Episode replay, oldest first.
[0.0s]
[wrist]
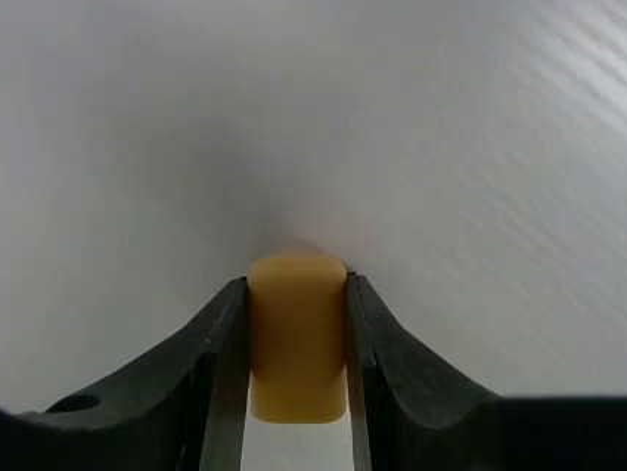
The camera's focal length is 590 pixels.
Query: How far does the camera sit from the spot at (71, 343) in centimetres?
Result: Roughly 17.0 cm from the viewpoint.
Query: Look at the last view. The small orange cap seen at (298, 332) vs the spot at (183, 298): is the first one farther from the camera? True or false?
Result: False.
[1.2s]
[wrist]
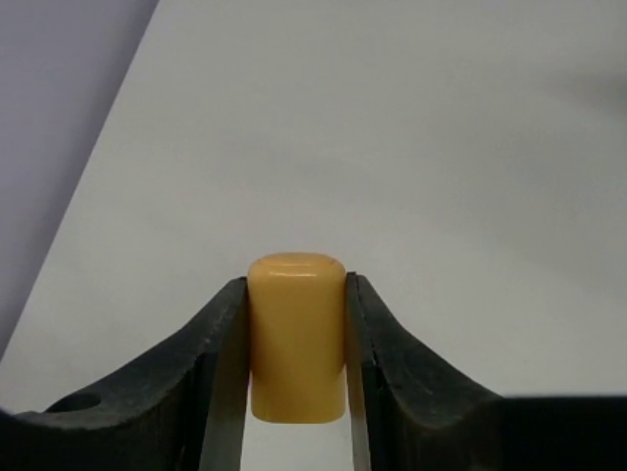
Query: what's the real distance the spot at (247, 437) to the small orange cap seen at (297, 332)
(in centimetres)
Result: The distance is about 31.1 cm.
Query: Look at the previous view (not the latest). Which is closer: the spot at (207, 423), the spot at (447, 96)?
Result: Closer: the spot at (207, 423)
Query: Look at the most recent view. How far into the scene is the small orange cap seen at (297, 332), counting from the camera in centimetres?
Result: Depth: 13.8 cm.
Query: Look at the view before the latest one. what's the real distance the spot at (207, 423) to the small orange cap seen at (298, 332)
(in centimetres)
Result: They're about 5.4 cm apart.
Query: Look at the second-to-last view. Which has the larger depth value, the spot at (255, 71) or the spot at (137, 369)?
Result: Looks like the spot at (255, 71).
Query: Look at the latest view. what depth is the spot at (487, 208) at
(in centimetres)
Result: 35.8 cm.
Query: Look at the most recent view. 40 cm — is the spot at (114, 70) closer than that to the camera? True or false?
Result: False.
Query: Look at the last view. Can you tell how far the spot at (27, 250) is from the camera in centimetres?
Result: Depth: 65.6 cm.
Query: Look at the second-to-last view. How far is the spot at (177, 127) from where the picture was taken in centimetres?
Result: Somewhere near 15.2 cm.
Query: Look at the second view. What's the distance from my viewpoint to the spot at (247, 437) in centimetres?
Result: 42.1 cm, roughly.
